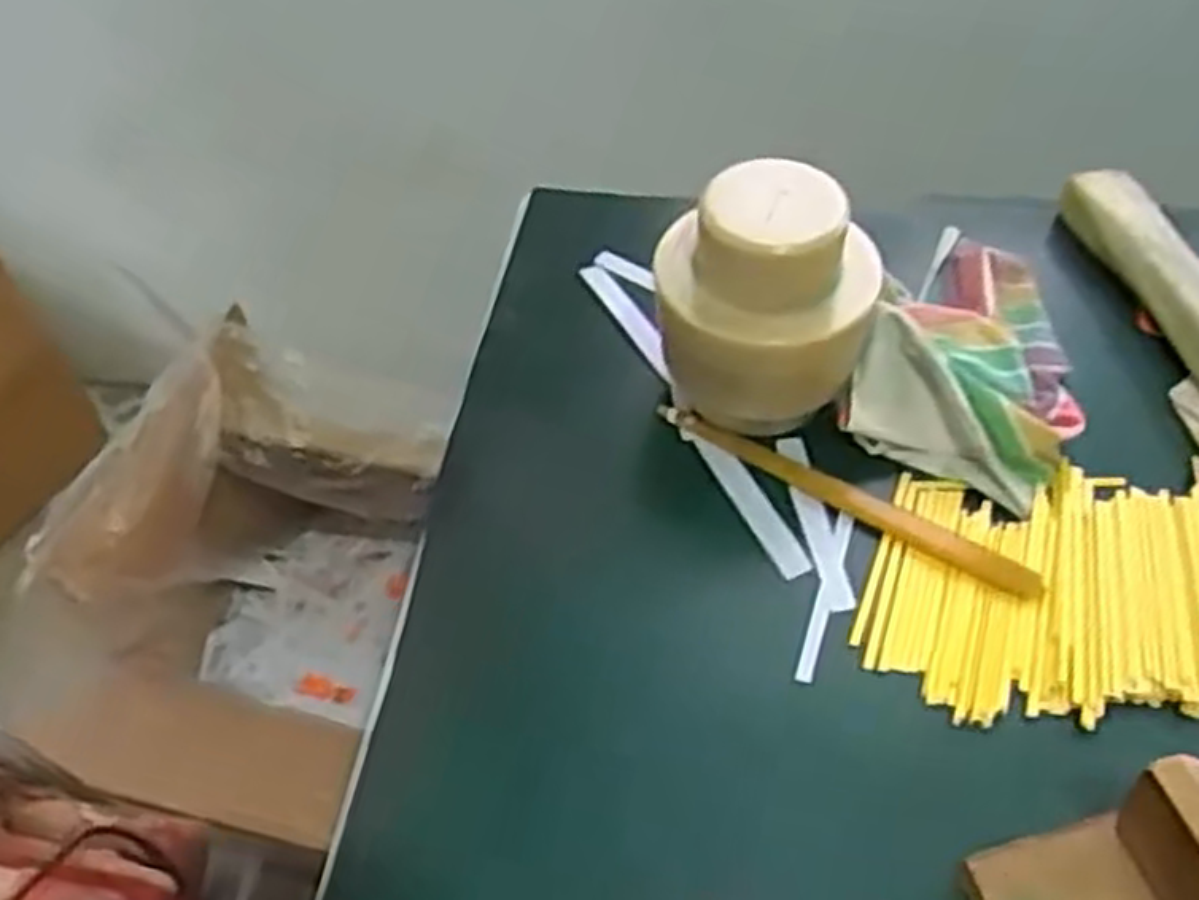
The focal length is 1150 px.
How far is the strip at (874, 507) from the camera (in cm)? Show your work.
Opposite edges: (660, 412), (1041, 591)
Physical span ≈ 21.6 cm
Apparent span = √((1041 - 660)² + (591 - 412)²) = 421 px
Distance = focal length × physical span / apparent span = 1150 × 21.6 / 421 = 59.0 cm
